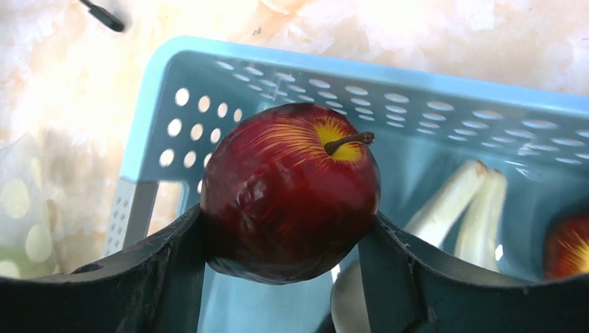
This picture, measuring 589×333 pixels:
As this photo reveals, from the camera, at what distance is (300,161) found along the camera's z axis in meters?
0.100

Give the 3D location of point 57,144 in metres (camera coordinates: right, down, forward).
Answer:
(-0.213, -0.022, 0.267)

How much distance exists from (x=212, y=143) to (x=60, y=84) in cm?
20.2

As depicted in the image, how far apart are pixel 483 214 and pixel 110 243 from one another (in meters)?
0.170

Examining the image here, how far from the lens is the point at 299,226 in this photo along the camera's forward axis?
0.099 meters

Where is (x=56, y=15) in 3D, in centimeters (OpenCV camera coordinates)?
(-21.7, -13.9, 27.0)

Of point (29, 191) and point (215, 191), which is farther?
point (29, 191)

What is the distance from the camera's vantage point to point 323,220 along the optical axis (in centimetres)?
10.1

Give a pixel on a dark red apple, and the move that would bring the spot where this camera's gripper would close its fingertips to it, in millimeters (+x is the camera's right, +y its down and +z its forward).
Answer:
(292, 188), offset (3, -14, -51)

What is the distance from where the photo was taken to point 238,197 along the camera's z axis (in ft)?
0.332

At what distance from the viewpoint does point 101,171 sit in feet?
0.818

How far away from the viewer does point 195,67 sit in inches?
5.29

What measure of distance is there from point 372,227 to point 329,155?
1.34 inches

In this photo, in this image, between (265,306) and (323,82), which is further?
(265,306)

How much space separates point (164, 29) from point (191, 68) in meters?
0.127

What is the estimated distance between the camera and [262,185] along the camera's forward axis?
98 mm

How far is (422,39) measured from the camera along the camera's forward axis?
0.563 ft

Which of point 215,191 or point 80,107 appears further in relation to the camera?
point 80,107
